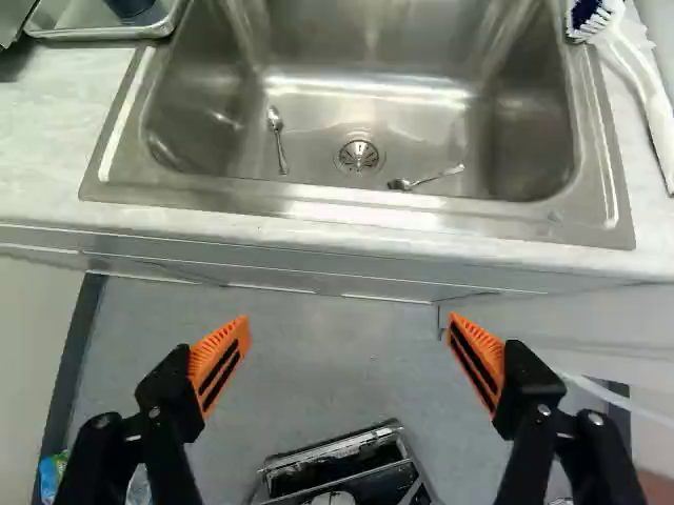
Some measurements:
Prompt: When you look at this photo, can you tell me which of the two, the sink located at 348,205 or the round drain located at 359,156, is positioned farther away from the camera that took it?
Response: The round drain.

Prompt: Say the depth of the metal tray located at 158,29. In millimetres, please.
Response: ~334 mm.

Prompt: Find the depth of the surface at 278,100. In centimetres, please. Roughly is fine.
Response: ~55 cm.

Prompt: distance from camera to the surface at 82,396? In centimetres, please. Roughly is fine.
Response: ~107 cm.

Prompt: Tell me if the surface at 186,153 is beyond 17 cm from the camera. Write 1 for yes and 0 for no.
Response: 1

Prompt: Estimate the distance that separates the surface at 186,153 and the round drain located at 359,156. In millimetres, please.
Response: ~317 mm.

